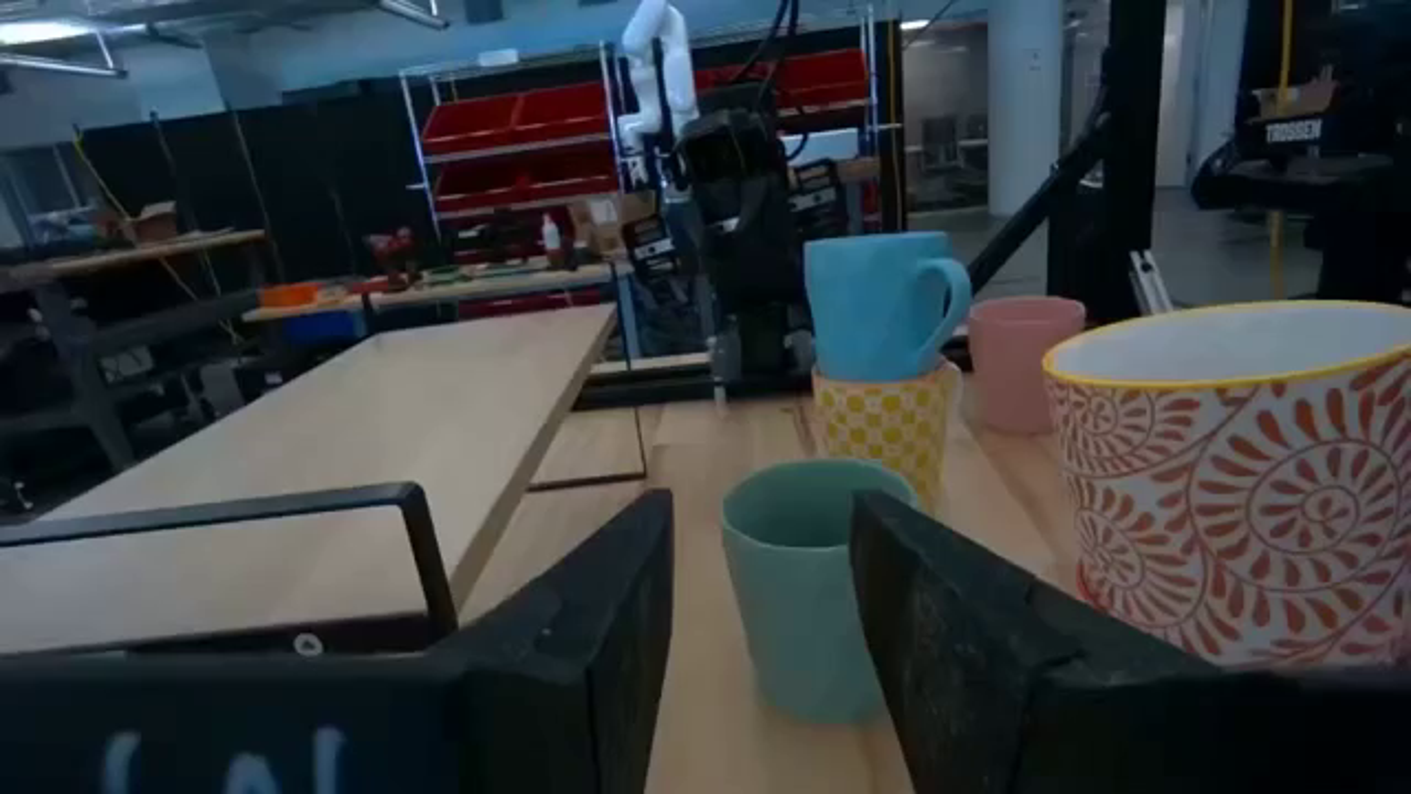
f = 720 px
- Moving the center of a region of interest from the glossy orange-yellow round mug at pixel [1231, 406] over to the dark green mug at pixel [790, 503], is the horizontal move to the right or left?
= left
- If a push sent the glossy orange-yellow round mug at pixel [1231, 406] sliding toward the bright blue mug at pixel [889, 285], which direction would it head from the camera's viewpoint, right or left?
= left
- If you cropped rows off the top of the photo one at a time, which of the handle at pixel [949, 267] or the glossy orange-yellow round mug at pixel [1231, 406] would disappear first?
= the handle
